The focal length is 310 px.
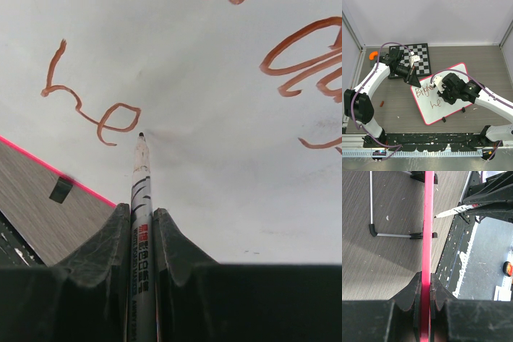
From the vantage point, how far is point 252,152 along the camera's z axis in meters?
0.170

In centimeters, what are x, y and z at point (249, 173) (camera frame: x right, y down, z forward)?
(4.5, 0.1, 18.5)

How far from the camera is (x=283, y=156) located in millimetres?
165

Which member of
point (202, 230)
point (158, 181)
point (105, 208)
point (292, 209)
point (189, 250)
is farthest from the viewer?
point (105, 208)

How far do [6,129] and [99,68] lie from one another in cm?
12.6

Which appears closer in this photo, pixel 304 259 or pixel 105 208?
pixel 304 259

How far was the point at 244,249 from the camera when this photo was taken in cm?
26.3

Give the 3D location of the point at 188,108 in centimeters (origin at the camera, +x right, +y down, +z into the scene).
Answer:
(0.9, -3.1, 16.1)

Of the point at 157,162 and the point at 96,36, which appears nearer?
the point at 96,36

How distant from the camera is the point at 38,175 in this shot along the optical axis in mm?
292

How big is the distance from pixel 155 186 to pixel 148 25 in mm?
126

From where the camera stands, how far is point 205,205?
0.230m

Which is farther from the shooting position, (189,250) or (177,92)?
(177,92)

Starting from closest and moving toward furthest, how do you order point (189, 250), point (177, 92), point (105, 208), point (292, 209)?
point (189, 250) < point (177, 92) < point (292, 209) < point (105, 208)

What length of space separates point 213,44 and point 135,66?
40 mm

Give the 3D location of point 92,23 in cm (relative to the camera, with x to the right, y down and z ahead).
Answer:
(-3.5, -6.6, 13.8)

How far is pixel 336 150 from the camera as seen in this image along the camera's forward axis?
15.0 cm

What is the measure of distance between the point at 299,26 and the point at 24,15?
0.123 m

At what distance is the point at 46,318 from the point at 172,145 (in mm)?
158

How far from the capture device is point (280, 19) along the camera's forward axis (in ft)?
0.370

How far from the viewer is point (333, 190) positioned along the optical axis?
0.565ft

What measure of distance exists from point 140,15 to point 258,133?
0.255ft

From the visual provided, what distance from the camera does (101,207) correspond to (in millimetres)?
312
